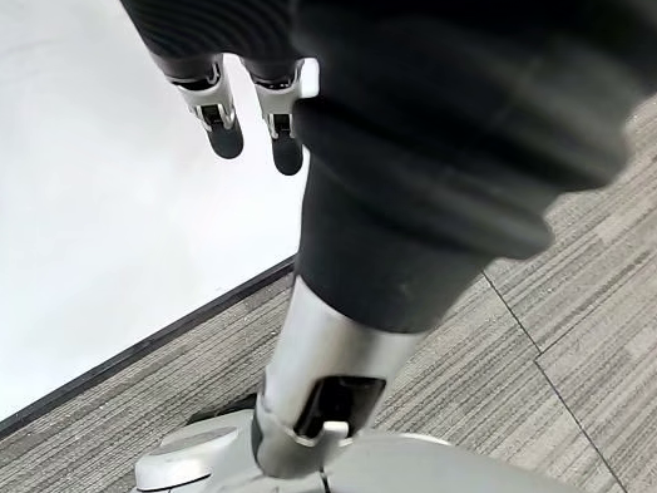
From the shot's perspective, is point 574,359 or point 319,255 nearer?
point 319,255

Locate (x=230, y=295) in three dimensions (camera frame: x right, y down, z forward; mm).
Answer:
(-160, 80, 629)

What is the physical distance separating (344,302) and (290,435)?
0.035 metres

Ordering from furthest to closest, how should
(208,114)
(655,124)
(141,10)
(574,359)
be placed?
1. (655,124)
2. (574,359)
3. (208,114)
4. (141,10)

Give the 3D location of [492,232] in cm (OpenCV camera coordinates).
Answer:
(2.5, -0.2, 6.2)

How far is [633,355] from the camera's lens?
28.86 inches

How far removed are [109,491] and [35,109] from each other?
0.511 metres

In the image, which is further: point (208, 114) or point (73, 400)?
point (73, 400)

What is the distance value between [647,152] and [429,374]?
723 mm

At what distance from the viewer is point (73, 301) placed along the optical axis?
0.416 m

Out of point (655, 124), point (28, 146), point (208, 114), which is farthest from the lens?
point (655, 124)

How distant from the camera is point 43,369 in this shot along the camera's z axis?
1.582 ft

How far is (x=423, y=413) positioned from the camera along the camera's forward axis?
61.5 cm

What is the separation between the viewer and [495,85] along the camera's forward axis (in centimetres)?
5.0

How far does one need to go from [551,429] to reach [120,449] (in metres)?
0.670

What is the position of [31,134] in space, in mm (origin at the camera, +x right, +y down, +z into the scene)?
(-203, -76, 268)

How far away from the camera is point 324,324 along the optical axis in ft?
0.253

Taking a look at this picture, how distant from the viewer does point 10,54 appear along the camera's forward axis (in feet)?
0.791

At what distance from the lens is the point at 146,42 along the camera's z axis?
9.3cm

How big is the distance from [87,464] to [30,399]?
120 millimetres

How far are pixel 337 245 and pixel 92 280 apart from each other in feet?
1.386

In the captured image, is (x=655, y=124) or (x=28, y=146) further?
(x=655, y=124)

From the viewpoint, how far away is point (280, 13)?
78 millimetres
